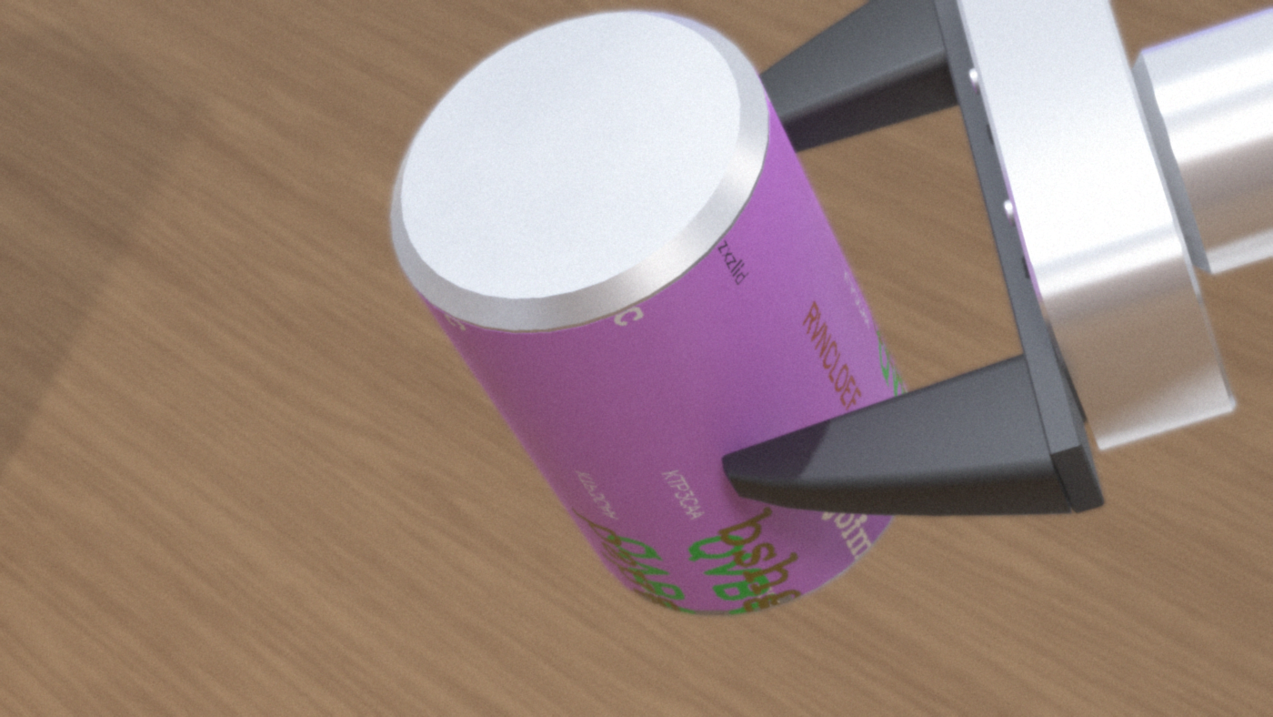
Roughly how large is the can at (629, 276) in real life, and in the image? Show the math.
Physical size ≈ 12.6 cm
Opposite edges: (517, 41), (786, 604)
Size in pixels = √((786 - 517)² + (604 - 41)²) = 624 px
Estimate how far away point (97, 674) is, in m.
2.190
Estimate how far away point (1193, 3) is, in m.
3.755
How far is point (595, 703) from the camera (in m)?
2.199
